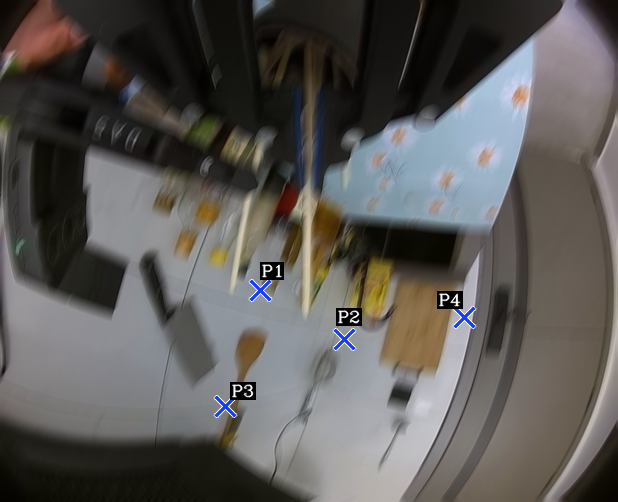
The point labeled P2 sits 102.6 cm from the camera.
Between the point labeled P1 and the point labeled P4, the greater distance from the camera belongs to the point labeled P4.
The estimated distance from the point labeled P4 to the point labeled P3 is 93.7 cm.
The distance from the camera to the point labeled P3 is 50.2 cm.
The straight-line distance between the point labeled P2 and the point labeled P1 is 60.6 cm.
